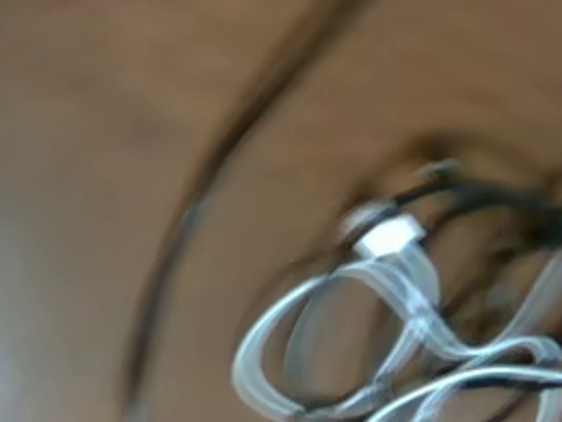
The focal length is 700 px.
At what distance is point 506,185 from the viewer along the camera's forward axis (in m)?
0.314

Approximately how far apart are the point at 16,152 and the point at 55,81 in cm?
2.4

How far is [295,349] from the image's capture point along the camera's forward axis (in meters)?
0.286

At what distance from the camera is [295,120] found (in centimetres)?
24.4

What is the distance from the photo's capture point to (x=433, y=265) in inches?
12.18

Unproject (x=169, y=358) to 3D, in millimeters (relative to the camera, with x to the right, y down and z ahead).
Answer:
(-41, 54, 254)

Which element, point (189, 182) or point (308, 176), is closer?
point (189, 182)

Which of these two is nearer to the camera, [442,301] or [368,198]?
[368,198]

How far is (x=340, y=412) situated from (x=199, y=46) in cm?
17.7

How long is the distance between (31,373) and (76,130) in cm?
8.5

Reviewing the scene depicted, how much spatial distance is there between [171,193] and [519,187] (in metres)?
0.160

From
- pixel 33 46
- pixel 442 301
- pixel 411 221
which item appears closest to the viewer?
pixel 33 46

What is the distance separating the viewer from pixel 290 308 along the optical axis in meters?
0.276

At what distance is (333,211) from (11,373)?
5.08 inches

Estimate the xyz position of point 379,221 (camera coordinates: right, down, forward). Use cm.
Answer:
(3.6, 0.4, 28.3)

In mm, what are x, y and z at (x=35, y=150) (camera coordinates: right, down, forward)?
(-71, -18, 197)

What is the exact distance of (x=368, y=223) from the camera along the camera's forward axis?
28.0cm

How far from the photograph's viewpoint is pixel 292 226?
0.261 metres

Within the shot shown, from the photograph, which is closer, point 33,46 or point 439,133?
point 33,46

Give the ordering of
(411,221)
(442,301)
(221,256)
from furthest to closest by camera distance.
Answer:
(442,301)
(411,221)
(221,256)

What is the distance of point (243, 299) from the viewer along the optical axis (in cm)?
26.1

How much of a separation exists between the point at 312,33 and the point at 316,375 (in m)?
0.140

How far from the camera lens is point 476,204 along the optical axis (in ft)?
1.013
